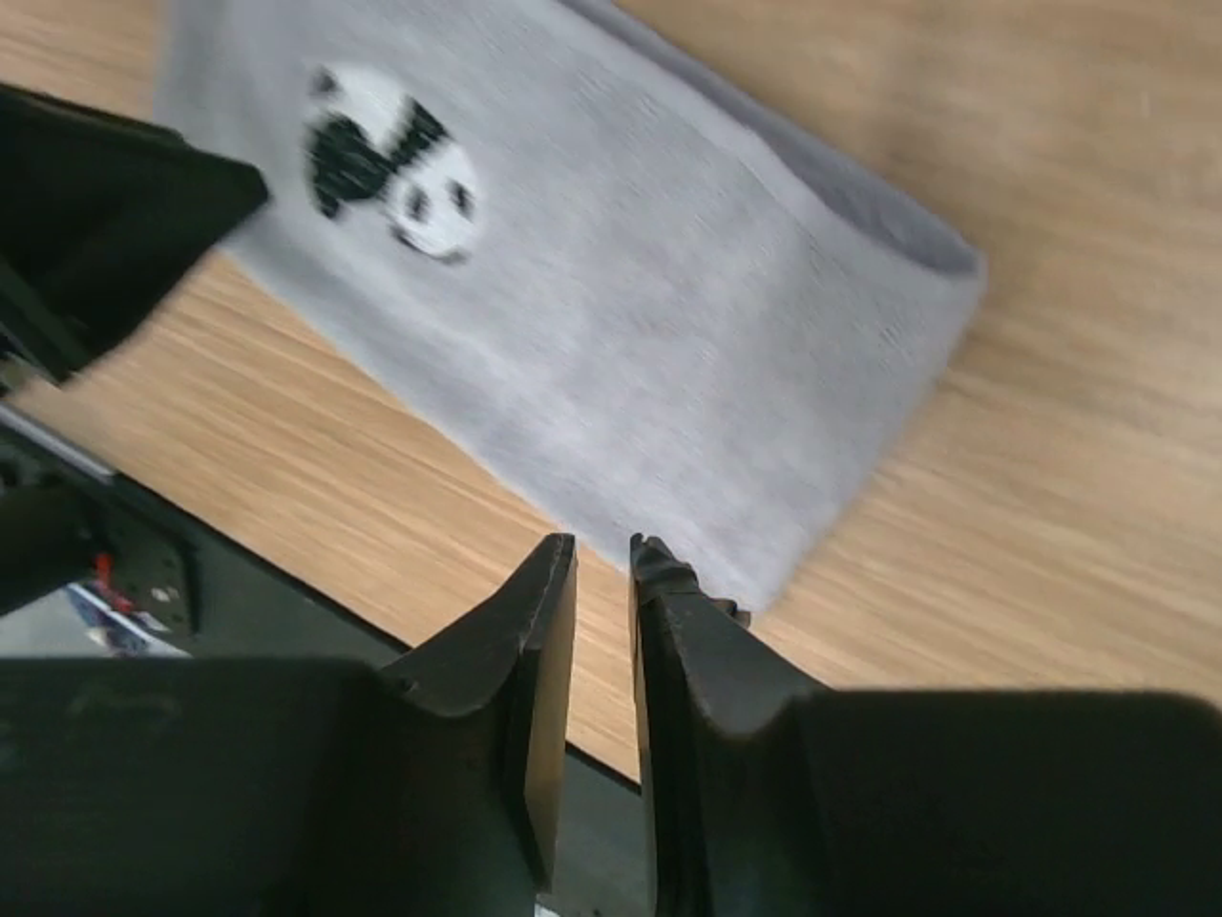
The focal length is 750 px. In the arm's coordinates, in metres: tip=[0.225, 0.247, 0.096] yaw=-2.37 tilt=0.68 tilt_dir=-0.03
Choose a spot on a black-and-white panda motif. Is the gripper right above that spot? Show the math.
Black-and-white panda motif: at (379, 151)
Going straight down, the gripper lands at: (746, 421)
Error right in the image ≈ -0.116 m
Error up in the image ≈ 0.071 m
Image right, in the arm's axes = (cos(yaw), sin(yaw)) = (cos(-2.37), sin(-2.37)) = (-0.717, -0.697)
Image up, in the arm's axes = (-sin(yaw), cos(yaw)) = (0.697, -0.717)
Move = error right × image right + error up × image up = -0.116 × (-0.717, -0.697) + 0.071 × (0.697, -0.717) = (0.133, 0.030) m
Target = tip + move = (0.225, 0.247) + (0.133, 0.030) = (0.358, 0.277) m
Distance to move = √(0.133² + 0.030²) = 0.136 m
Lined up (within 0.02 m)? 0.136 ≥ 0.02, so no
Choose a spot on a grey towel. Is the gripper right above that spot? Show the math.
Grey towel: at (652, 300)
Going straight down, the gripper lands at: (746, 421)
Error right in the image ≈ -0.030 m
Error up in the image ≈ 0.032 m
Image right, in the arm's axes = (cos(yaw), sin(yaw)) = (cos(-2.37), sin(-2.37)) = (-0.717, -0.697)
Image up, in the arm's axes = (-sin(yaw), cos(yaw)) = (0.697, -0.717)
Move = error right × image right + error up × image up = -0.030 × (-0.717, -0.697) + 0.032 × (0.697, -0.717) = (0.044, -0.002) m
Target = tip + move = (0.225, 0.247) + (0.044, -0.002) = (0.269, 0.245) m
Distance to move = √(0.044² + (-0.002)²) = 0.044 m
Lined up (within 0.02 m)? 0.044 ≥ 0.02, so no
